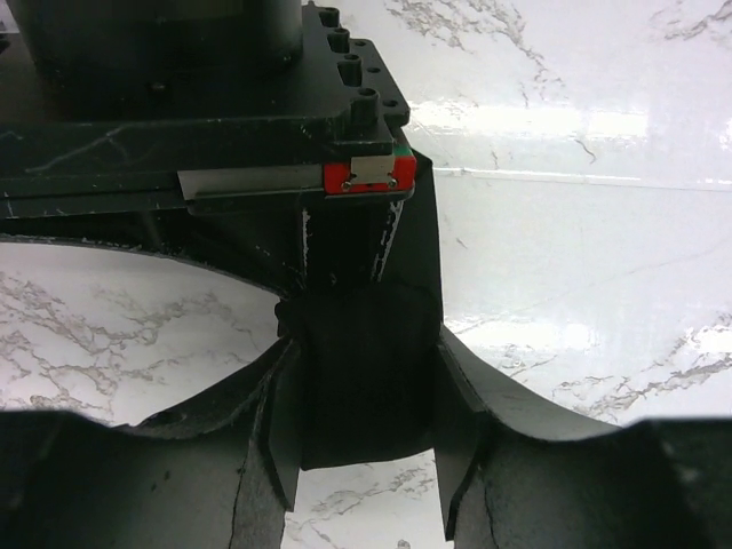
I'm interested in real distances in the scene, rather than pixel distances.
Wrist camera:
straight-line distance the point at 275,484 to the point at 522,275: 13.2 cm
measured depth of the point at 652,60: 17.2 cm
camera depth of the point at 331,222: 12.9 cm
viewer distance to the point at 522,275: 18.5 cm
